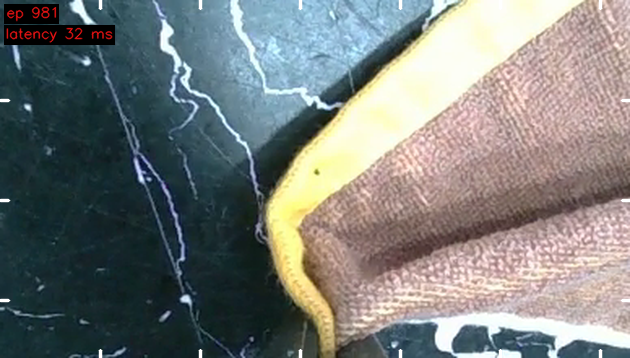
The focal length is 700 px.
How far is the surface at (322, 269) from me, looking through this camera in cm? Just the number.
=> 13.8
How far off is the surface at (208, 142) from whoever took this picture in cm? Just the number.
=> 13.0
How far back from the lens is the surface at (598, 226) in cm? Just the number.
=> 14.4
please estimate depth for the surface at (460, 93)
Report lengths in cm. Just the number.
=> 13.8
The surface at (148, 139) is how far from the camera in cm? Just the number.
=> 12.6
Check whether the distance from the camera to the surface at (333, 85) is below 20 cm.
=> yes
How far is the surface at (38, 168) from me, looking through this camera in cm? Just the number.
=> 12.2
